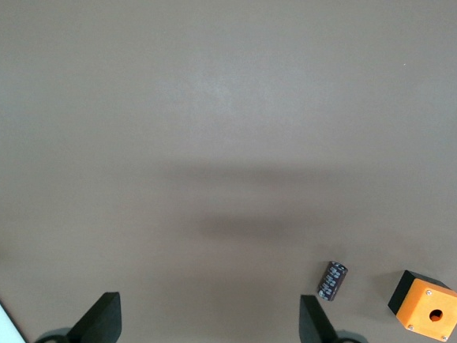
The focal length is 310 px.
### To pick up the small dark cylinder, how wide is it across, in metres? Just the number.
0.032

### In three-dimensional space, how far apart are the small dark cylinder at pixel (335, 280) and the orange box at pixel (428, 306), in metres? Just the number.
0.147

